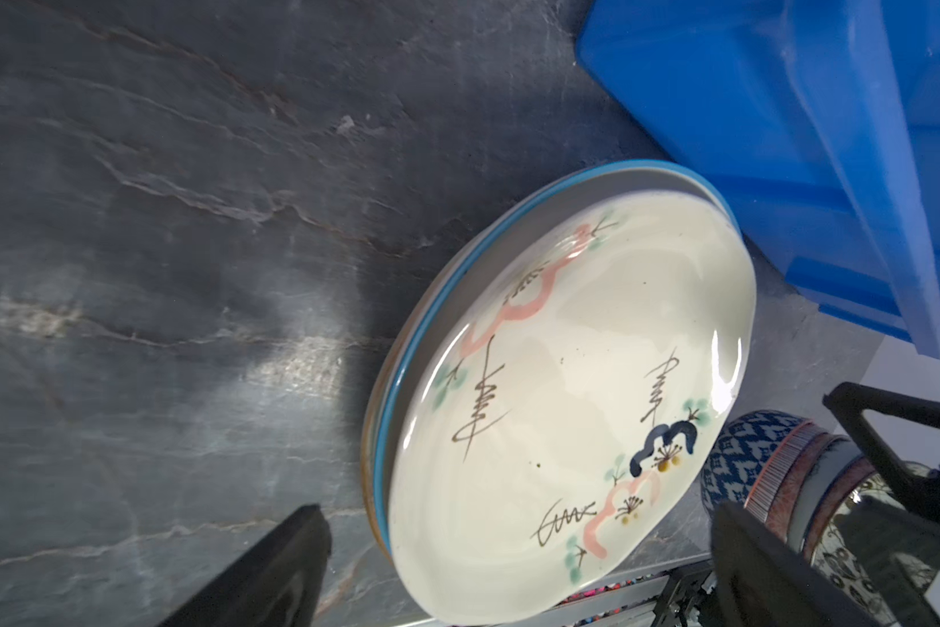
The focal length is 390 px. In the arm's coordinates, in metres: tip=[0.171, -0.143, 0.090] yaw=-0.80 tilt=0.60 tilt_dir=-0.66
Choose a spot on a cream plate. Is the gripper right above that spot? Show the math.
Cream plate: pixel (578, 388)
Spot straight below the gripper: (432, 429)
Gap right in the image ≈ 0.075 m
Gap up in the image ≈ -0.018 m (measured parallel to the ground, though from here the point appears above the landing spot)
Image right, in the arm's axes = (cos(yaw), sin(yaw)) = (cos(-0.80), sin(-0.80)) = (0.697, -0.717)
Image up, in the arm's axes = (-sin(yaw), cos(yaw)) = (0.717, 0.697)
Move = gap right × image right + gap up × image up = 0.075 × (0.697, -0.717) + (-0.018) × (0.717, 0.697) = (0.039, -0.066) m
New position = tip + move = (0.171, -0.143) + (0.039, -0.066) = (0.210, -0.209) m
Distance to move = √(0.039² + (-0.066)²) = 0.077 m
Lined up (within 0.02 m)? 0.077 ≥ 0.02, so no
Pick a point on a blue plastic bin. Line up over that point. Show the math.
Blue plastic bin: pixel (853, 97)
Spot straight below the gripper: (432, 429)
Gap right in the image ≈ 0.084 m
Gap up in the image ≈ 0.090 m
Image right, in the arm's axes = (cos(yaw), sin(yaw)) = (cos(-0.80), sin(-0.80)) = (0.697, -0.717)
Image up, in the arm's axes = (-sin(yaw), cos(yaw)) = (0.717, 0.697)
Move = gap right × image right + gap up × image up = 0.084 × (0.697, -0.717) + 0.090 × (0.717, 0.697) = (0.123, 0.003) m
New position = tip + move = (0.171, -0.143) + (0.123, 0.003) = (0.294, -0.140) m
Distance to move = √(0.123² + 0.003²) = 0.123 m
Lined up before moving (within 0.02 m)? 0.123 ≥ 0.02, so no
